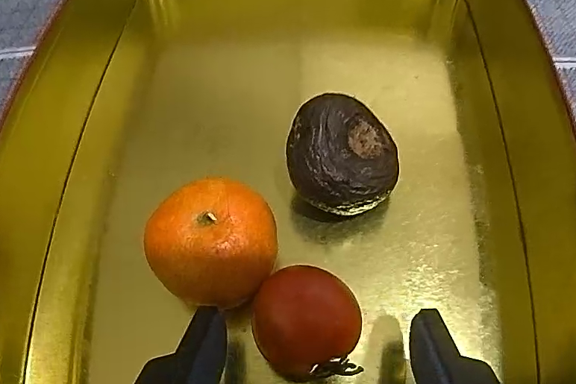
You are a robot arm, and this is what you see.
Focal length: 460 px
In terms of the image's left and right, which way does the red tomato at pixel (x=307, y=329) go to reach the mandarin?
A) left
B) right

A)

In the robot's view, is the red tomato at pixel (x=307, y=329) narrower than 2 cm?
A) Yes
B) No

B)

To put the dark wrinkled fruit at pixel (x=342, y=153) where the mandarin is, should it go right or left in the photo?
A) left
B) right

A)

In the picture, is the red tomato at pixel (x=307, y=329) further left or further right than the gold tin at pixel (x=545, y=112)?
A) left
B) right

A)

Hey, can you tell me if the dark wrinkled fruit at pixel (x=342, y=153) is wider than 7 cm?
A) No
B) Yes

A)

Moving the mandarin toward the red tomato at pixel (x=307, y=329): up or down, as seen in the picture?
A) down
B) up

A)

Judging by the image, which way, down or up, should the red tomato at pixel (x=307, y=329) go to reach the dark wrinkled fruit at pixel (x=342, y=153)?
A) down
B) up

B)

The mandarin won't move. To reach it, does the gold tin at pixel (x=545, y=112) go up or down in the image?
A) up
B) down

B)

